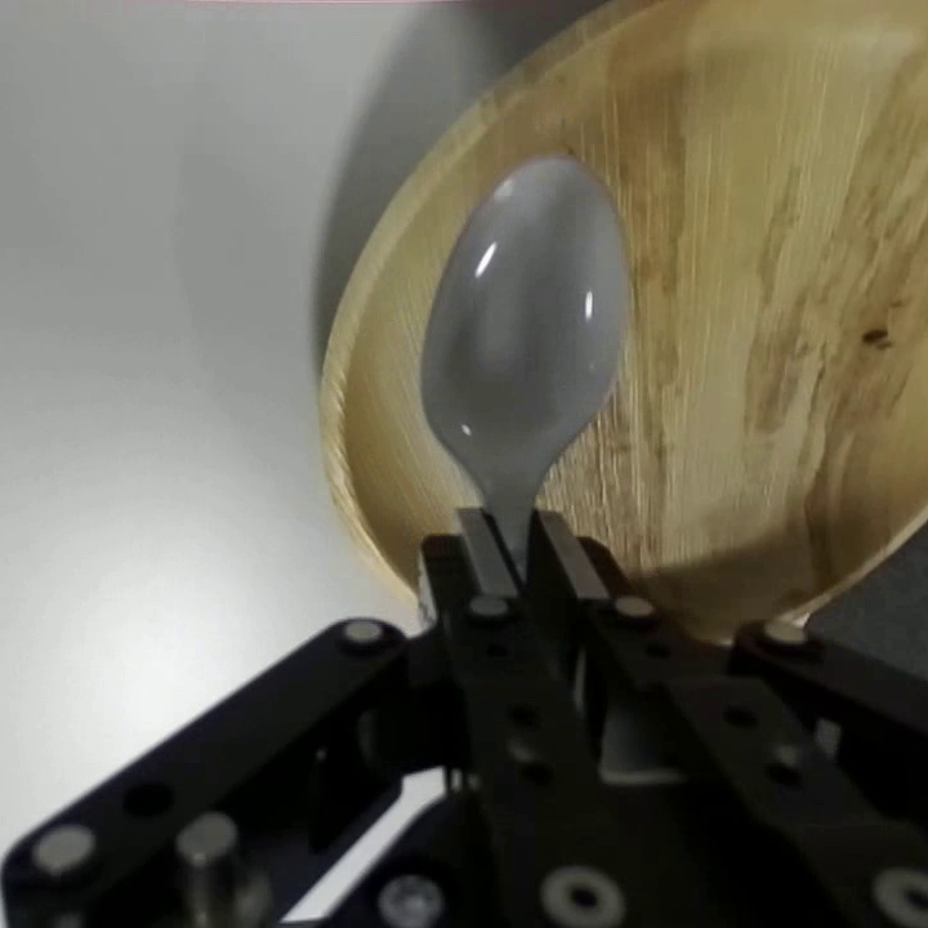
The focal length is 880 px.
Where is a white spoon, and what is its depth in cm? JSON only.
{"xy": [526, 308], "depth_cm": 16.5}
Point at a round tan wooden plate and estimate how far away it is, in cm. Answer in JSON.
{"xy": [815, 257], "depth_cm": 29.0}
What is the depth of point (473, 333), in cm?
16.6
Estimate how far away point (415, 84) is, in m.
0.237
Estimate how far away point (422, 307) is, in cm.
26.2
